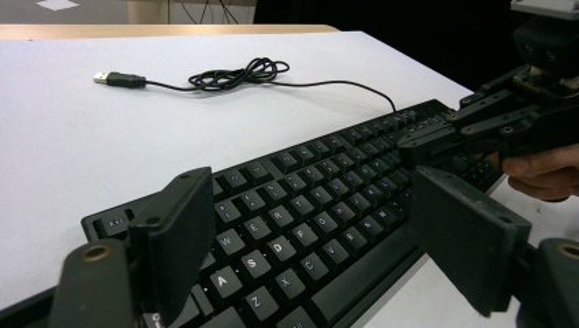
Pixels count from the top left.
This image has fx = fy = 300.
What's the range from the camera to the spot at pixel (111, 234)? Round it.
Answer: Around 0.15 m.
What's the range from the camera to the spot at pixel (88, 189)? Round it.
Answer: Around 0.20 m.
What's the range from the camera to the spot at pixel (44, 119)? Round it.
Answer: Around 0.23 m.
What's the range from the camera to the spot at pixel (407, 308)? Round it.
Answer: Around 0.19 m.
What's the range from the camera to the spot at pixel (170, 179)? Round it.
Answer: Around 0.22 m.
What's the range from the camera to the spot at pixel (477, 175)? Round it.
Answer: Around 0.29 m.
